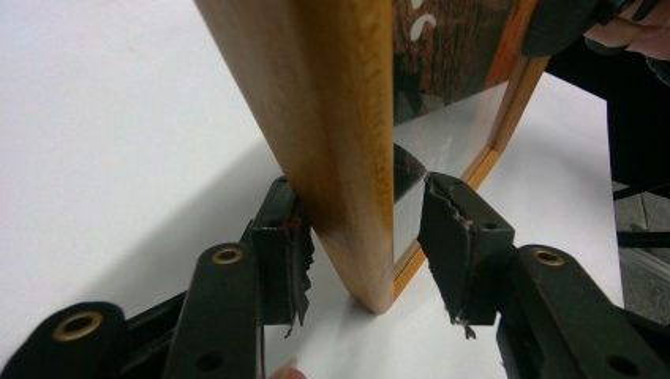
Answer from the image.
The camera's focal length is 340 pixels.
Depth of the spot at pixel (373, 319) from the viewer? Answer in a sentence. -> The camera is separated from the spot at pixel (373, 319) by 165 millimetres.
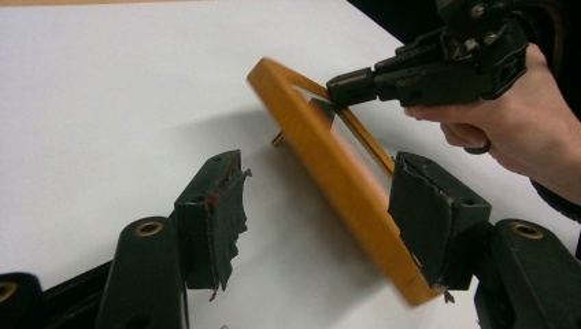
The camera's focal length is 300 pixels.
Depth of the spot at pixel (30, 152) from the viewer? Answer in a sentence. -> The camera is separated from the spot at pixel (30, 152) by 188 millimetres.
